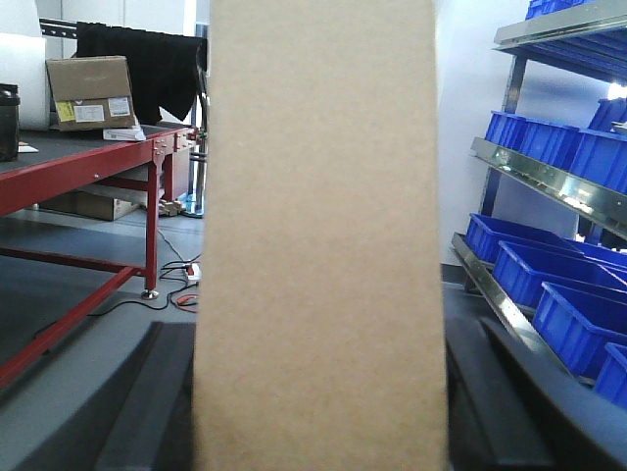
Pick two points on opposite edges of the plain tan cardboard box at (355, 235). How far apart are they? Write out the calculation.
Real size ≈ 4.2 cm
Edge pixels: (205, 235), (437, 235)
Size in pixels = 437 − 205 = 232 px
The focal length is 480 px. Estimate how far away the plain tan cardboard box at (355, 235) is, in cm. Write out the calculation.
Depth = focal length × real size ÷ size in pixels = 480 × 4.2 ÷ 232 = 8.7 cm
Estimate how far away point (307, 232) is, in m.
0.087
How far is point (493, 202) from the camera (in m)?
2.671
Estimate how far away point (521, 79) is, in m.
2.415
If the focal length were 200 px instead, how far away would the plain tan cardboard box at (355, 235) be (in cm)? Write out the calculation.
Depth = focal length × real size ÷ size in pixels = 200 × 4.2 ÷ 232 = 3.6 cm
